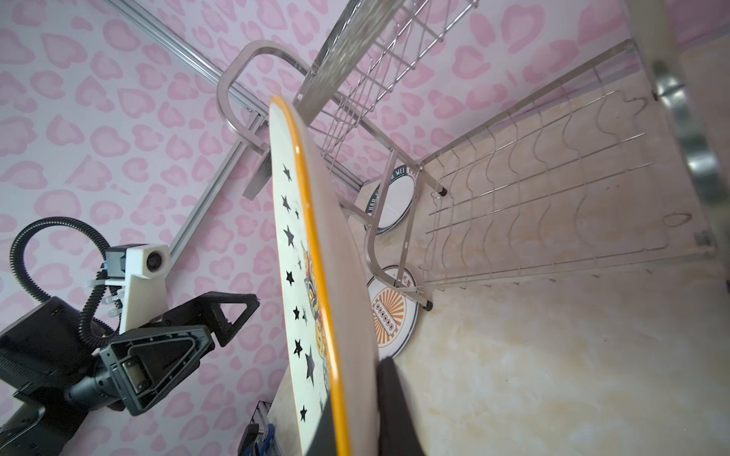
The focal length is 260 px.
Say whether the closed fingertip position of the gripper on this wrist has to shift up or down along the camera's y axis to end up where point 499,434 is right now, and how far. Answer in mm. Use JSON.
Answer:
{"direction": "down", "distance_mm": 157}

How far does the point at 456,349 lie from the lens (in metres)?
0.36

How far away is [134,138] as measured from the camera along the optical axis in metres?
0.65

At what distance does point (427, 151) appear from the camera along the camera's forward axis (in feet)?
2.24

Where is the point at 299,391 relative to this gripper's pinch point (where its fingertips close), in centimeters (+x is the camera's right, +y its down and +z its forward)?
(-5.0, 7.1, 11.0)

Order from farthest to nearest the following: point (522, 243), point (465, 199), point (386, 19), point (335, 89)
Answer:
point (465, 199) → point (522, 243) → point (335, 89) → point (386, 19)

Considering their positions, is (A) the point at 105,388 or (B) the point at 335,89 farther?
(A) the point at 105,388

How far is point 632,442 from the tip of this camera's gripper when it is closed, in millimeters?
269

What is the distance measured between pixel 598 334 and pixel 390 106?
0.54 metres

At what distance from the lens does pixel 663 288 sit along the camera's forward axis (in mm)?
231

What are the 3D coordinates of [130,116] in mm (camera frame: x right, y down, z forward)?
(-590, -272, 647)

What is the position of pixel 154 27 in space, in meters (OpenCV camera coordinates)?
(-0.538, -0.490, 0.659)

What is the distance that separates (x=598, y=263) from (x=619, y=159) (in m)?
0.13

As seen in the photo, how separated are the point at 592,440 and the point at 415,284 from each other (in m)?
0.27

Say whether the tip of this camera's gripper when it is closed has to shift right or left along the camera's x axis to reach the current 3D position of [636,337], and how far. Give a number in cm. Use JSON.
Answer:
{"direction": "right", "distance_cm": 24.9}

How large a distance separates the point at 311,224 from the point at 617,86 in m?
0.49

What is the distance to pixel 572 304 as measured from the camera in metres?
0.28

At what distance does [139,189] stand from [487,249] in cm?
81.2

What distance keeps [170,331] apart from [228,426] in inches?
26.94

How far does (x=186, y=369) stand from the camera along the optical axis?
23.2cm

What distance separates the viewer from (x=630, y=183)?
286 mm

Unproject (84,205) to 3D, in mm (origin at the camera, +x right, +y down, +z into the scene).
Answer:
(-650, -54, 594)

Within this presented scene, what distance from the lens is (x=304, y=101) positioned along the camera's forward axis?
0.512 feet

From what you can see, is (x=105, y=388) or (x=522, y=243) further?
(x=522, y=243)

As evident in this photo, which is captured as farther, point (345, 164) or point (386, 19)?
point (345, 164)

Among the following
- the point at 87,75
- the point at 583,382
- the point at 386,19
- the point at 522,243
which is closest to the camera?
the point at 386,19

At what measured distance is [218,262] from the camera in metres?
0.73
